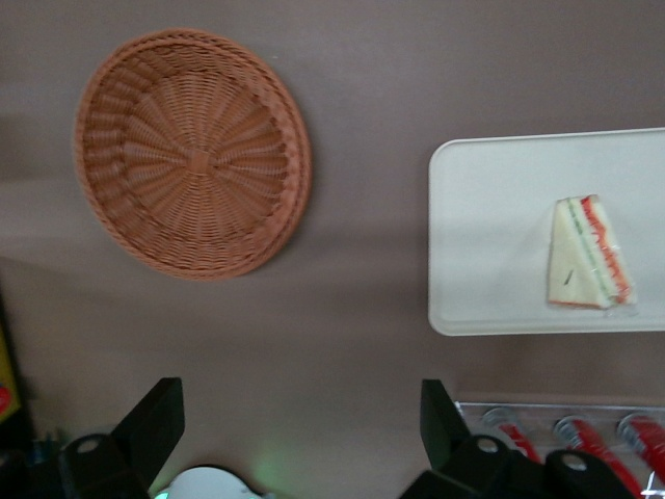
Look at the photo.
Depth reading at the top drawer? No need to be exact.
This photo doesn't show any top drawer.
Give the pixel coordinates of the reddish-brown wicker basket.
x=193, y=154
How far is the point at x=637, y=231 away from the point at x=223, y=413? No need to be exact.
65cm
I'd like to know the distance between the cream tray at x=488, y=238 and the point at x=179, y=448. No need to be exact.
59cm
Give the depth of the point at x=627, y=310 relative to the camera. No need to be exact.
54cm
